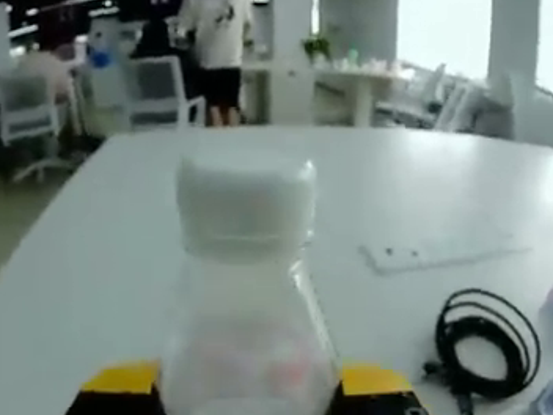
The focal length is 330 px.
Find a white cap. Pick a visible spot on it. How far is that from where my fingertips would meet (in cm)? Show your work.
Where the fingertips would meet: at (235, 351), depth ≈ 12.4 cm
White cap: at (245, 200), depth ≈ 6.3 cm
Ahead = object depth - fingertip depth = 6.3 - 12.4 = -6.1 cm
Right of the fingertips ≈ 0.3 cm
Down from the fingertips ≈ -5.5 cm
Total distance = √(ahead² + right² + down²) = √((-6.1)² + 0.3² + (-5.5)²) = 8.2 cm
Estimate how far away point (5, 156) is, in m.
2.42
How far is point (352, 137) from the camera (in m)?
0.78
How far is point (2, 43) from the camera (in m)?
2.89
